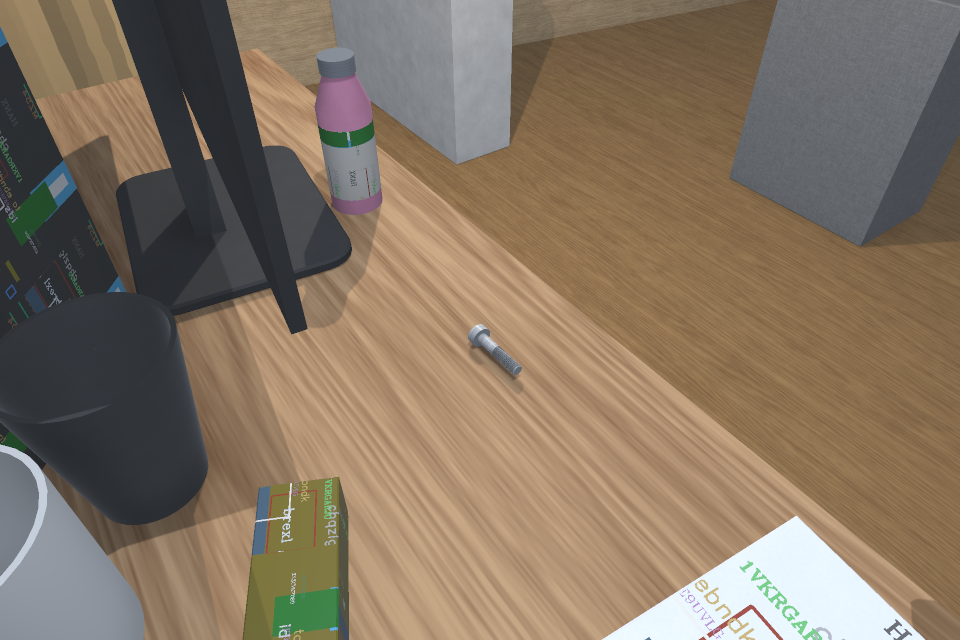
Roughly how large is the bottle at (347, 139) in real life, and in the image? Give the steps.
True span: about 14.0 cm
Opposite edges: (335, 48), (357, 214)
Apparent span = sqrt((357 - 335)^2 + (214 - 48)^2) = 167 px
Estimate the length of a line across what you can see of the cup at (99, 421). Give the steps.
True span: about 12.6 cm
Opposite edges: (71, 299), (123, 523)
Apparent span = sqrt((123 - 71)^2 + (523 - 299)^2) = 230 px
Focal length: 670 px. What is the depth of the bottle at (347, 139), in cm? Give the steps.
Distance = focal length * true span / apparent span = 670 * 14.0 / 167 = 56.2 cm
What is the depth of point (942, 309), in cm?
177.6
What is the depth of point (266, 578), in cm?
31.8
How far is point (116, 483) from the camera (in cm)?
34.4
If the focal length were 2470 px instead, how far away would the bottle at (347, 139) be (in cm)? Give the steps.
Distance = focal length * true span / apparent span = 2470 * 14.0 / 167 = 207.1 cm
